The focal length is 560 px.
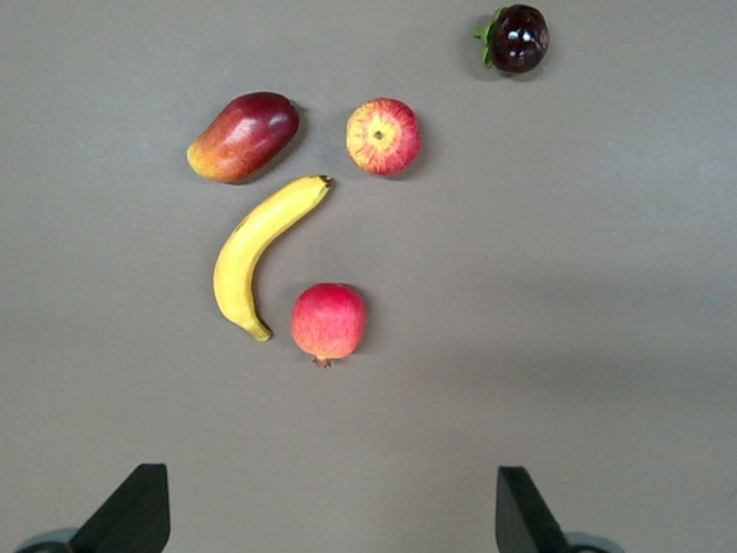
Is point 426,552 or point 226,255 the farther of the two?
point 426,552

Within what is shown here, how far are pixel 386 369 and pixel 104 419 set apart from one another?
0.343 metres

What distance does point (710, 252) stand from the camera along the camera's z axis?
1.889ft

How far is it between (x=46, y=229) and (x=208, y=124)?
0.225 meters

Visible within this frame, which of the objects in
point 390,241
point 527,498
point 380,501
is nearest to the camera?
point 527,498

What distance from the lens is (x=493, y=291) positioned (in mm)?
600

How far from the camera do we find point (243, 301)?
1.950 feet

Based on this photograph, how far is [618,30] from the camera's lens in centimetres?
55.4

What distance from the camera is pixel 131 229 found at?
623 millimetres

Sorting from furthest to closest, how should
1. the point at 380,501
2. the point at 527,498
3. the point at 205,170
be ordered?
the point at 380,501 → the point at 205,170 → the point at 527,498

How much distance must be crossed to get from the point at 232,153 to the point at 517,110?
291mm

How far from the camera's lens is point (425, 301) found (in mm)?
607

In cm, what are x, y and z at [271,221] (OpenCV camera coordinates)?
(-10.0, -5.7, 57.4)

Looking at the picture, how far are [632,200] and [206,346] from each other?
1.600 ft

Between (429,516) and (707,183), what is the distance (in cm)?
46.9

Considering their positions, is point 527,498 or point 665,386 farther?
point 665,386

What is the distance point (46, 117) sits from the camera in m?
0.613

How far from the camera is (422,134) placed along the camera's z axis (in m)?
0.584

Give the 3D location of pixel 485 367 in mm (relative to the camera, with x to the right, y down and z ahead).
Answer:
(129, 100, 612)

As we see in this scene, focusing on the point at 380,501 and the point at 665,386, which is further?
the point at 380,501

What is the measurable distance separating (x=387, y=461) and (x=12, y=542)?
0.488 metres

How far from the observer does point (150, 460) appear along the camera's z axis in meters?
0.659

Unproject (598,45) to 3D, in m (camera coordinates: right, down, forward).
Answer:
(0.230, -0.231, 0.558)
